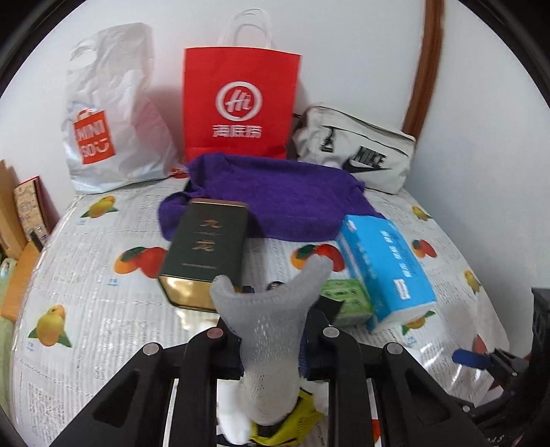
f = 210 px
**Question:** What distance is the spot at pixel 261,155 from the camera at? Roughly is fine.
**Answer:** 44 cm.

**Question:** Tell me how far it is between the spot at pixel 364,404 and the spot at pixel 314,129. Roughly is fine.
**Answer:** 52 cm.

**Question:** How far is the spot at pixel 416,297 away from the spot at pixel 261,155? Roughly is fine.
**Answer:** 40 cm.

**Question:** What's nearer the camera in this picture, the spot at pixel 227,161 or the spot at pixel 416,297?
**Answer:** The spot at pixel 416,297.

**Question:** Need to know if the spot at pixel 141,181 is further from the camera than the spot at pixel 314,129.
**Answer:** No.

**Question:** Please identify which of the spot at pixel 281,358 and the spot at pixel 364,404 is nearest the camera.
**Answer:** The spot at pixel 364,404.

